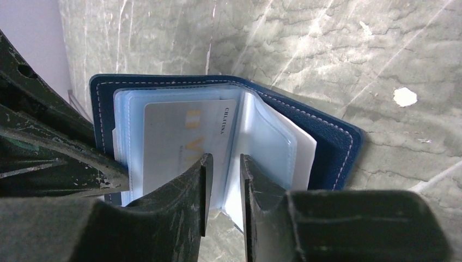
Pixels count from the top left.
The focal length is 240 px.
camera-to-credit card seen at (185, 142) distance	13.3 cm
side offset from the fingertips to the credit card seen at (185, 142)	Left 2.2 cm
